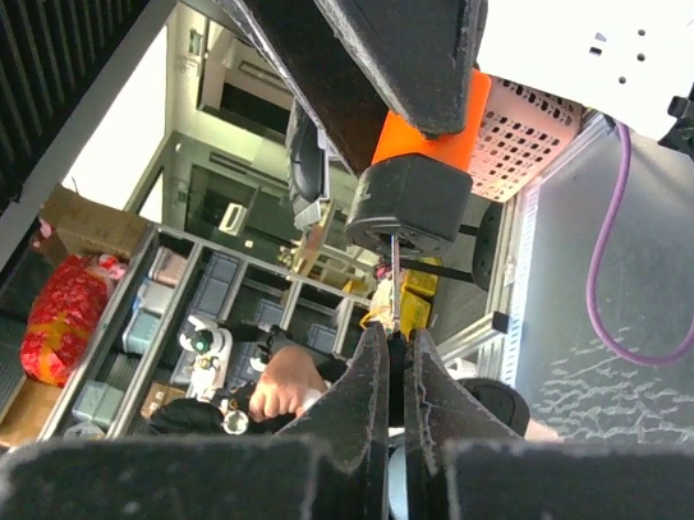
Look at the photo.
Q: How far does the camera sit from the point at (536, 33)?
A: Roughly 14.3 in.
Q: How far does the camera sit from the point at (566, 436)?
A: Roughly 22.3 in.
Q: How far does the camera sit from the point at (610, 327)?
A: Roughly 22.2 in.
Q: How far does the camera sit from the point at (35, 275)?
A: Roughly 145.1 in.
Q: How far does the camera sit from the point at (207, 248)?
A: Roughly 149.0 in.
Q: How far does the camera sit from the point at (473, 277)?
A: Roughly 58.7 in.
